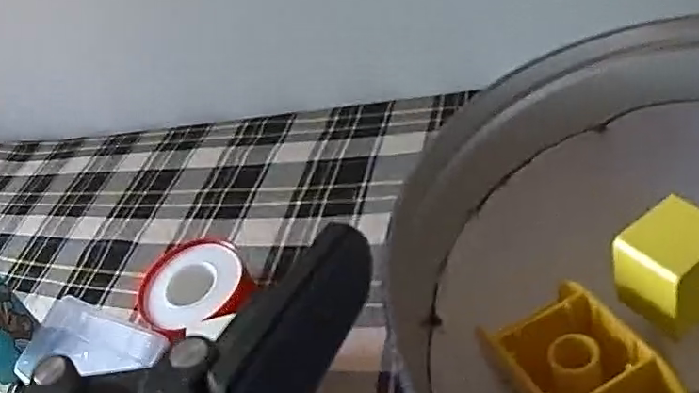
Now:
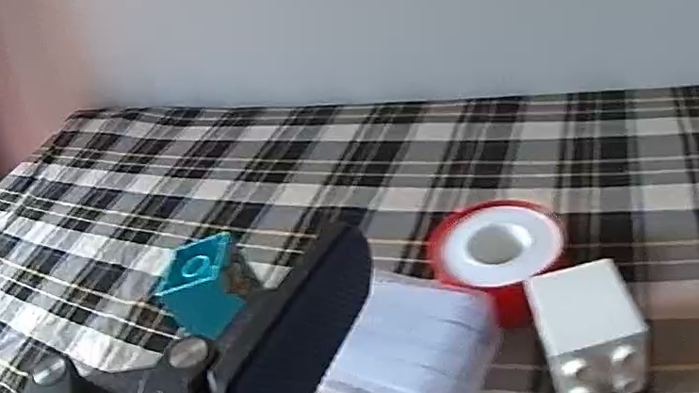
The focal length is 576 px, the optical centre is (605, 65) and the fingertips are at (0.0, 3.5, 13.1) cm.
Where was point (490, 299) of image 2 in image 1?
[165, 342]
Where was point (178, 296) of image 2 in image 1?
out of view
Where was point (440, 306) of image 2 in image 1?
[133, 346]
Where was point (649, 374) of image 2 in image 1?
out of view
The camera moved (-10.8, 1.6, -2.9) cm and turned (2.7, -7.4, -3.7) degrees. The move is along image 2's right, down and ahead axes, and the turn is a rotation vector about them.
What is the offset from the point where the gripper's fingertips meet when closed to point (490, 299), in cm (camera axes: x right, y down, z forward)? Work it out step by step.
In image 1: (165, 342)
Lens distortion: too large to triangulate
Depth ≈ 19.5 cm
Right of the camera ≈ -4.2 cm
Down from the camera ≈ 8.5 cm
Offset = (right, down, depth) − fingertips = (-4.2, 8.5, 19.5) − (0.0, 3.5, 13.1) = (-4.2, 5.0, 6.4) cm
Between the fingers? no
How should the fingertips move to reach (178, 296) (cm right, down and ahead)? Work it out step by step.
In image 1: out of view, so can't triangulate
Depth ≈ 16.1 cm
Right of the camera ≈ -16.2 cm
Down from the camera ≈ 8.8 cm
Offset = (right, down, depth) − fingertips = (-16.2, 8.8, 16.1) − (0.0, 3.5, 13.1) = (-16.2, 5.3, 3.0) cm
Between the fingers? no
